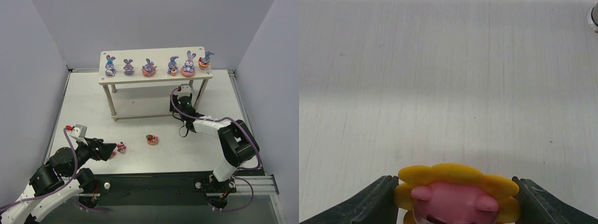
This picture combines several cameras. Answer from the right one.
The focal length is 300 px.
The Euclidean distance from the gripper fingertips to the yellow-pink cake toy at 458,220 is 1.5 in.
